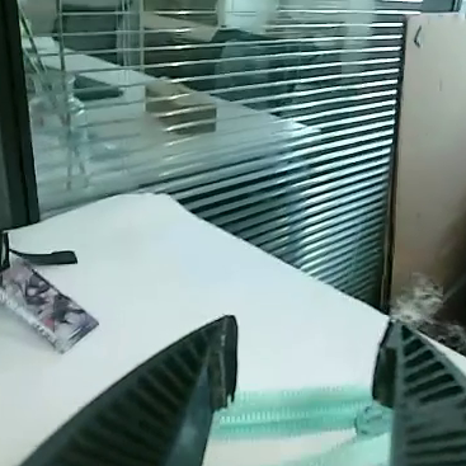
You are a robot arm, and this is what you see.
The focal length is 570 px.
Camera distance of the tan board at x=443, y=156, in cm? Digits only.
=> 126.0
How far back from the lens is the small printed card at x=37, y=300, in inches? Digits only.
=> 20.0
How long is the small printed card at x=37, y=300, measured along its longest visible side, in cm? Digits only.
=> 9.5
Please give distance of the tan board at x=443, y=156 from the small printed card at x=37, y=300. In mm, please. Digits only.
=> 982
